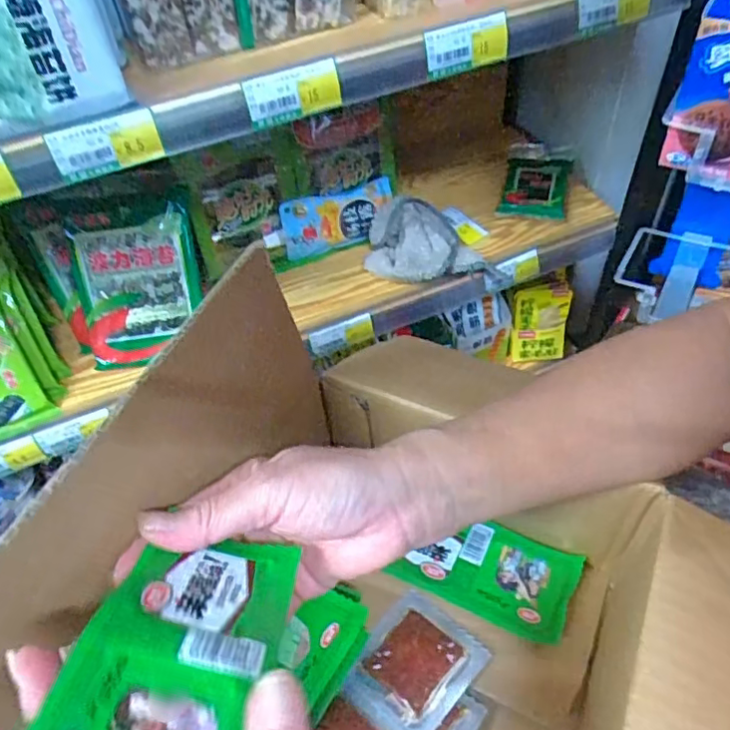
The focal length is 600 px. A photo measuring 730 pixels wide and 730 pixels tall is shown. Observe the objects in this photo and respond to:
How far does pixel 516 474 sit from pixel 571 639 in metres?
0.15

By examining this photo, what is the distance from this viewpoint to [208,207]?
2.327 ft

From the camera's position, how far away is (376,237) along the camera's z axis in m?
0.76

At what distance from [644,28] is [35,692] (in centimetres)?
68.5

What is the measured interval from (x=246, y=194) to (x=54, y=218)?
0.21 meters

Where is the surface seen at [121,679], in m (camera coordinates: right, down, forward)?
(-0.082, 0.106, 0.203)

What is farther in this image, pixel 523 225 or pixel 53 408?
pixel 523 225

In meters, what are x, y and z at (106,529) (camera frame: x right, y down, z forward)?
(-0.110, 0.070, 0.257)

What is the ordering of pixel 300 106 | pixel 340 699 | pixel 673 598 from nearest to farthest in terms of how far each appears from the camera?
pixel 673 598, pixel 340 699, pixel 300 106

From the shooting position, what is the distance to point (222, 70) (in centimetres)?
51.7

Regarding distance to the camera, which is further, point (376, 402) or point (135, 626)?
point (376, 402)

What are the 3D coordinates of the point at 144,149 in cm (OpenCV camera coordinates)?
(-17.4, -17.0, 47.4)

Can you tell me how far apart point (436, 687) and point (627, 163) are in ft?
2.23

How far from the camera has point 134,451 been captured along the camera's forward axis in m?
0.27

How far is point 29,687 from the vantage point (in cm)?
19.5

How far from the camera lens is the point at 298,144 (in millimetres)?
692

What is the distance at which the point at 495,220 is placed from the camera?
787 millimetres

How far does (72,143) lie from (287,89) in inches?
6.72

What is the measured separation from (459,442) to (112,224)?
52.2 centimetres

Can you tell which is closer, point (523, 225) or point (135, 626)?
point (135, 626)

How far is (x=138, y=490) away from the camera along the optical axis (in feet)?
0.89

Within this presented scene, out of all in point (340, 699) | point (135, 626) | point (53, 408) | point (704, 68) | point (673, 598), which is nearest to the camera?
point (135, 626)

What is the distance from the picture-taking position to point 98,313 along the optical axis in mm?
676
